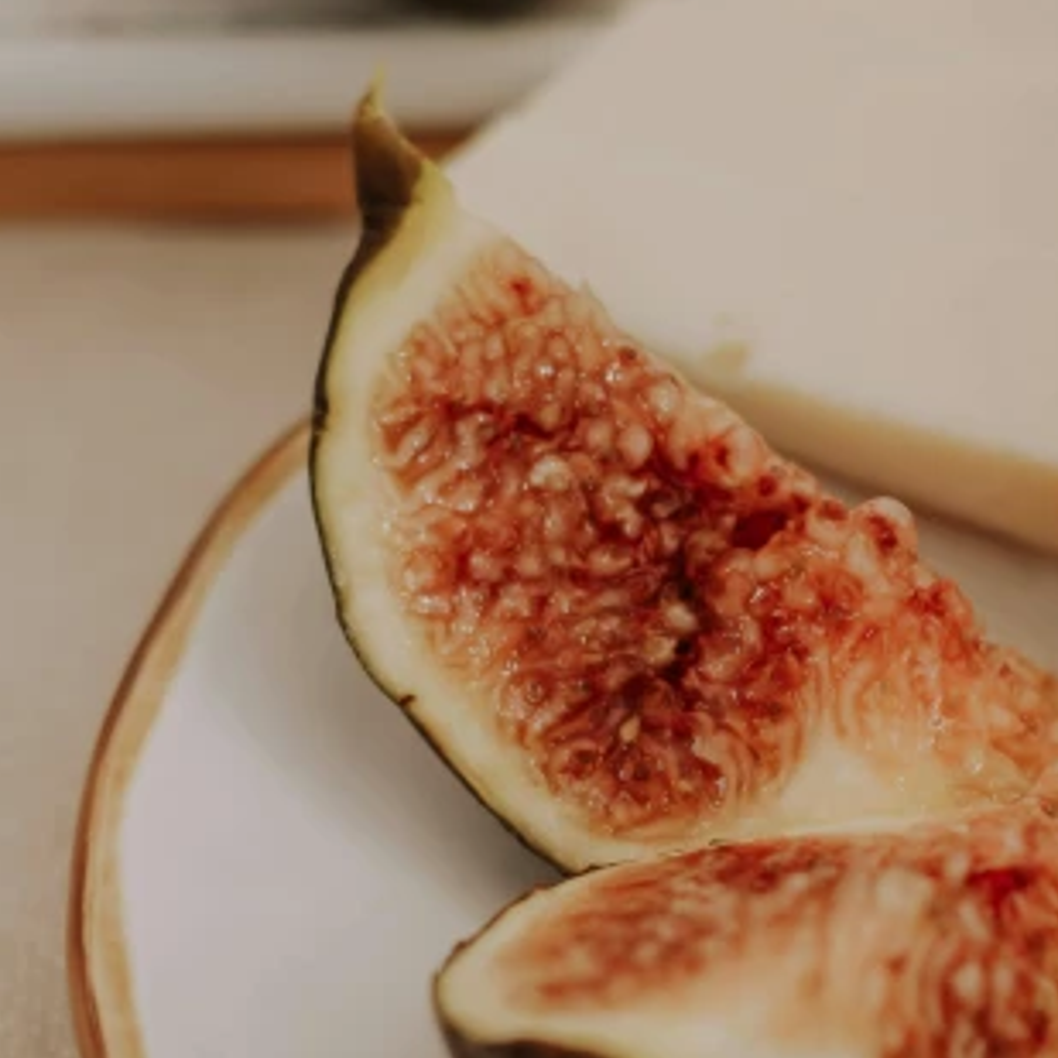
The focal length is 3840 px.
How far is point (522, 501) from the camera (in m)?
0.207
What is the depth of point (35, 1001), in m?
0.217
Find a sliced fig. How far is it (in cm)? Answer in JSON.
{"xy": [621, 570], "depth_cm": 20.7}
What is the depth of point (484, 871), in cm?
20.1
